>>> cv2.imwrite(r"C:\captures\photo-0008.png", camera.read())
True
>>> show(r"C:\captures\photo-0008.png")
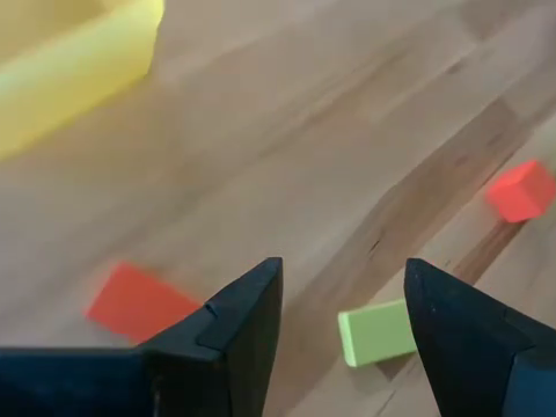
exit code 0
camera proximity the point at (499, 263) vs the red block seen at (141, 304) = red block seen at (141, 304)
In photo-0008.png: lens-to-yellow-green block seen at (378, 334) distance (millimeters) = 207
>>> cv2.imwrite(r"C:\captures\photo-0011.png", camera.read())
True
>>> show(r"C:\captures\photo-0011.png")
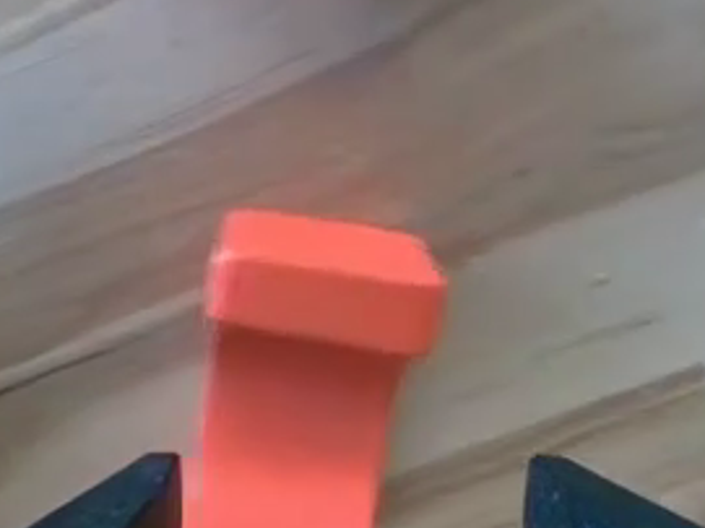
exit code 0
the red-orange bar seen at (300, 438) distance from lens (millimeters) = 126
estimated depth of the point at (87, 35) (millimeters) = 125
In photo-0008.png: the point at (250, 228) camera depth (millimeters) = 219
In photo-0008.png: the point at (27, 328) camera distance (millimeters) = 183
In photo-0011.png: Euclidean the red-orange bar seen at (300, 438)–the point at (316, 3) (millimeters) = 64
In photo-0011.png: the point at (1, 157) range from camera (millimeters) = 128
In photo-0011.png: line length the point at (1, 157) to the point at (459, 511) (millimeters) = 96
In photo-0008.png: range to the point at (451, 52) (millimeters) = 292
